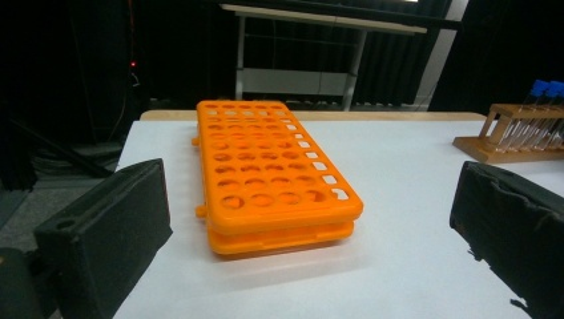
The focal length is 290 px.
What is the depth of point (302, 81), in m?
1.908
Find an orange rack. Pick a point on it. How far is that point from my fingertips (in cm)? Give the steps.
Where the fingertips would meet: pixel (308, 177), depth ≈ 11.2 cm
Orange rack: pixel (282, 202), depth ≈ 22.5 cm
Forward = object depth - fingertip depth = 22.5 - 11.2 = 11.3 cm
Right of the fingertips ≈ -1.0 cm
Down from the fingertips ≈ 2.7 cm
Straight-line distance = sqrt(forward^2 + right^2 + down^2) = sqrt(11.3^2 + (-1.0)^2 + 2.7^2) = 11.7 cm
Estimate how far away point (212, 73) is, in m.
1.648
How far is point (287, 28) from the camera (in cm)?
189.4
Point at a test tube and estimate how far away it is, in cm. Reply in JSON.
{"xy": [518, 125], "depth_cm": 43.5}
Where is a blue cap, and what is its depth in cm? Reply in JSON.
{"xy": [539, 85], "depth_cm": 40.6}
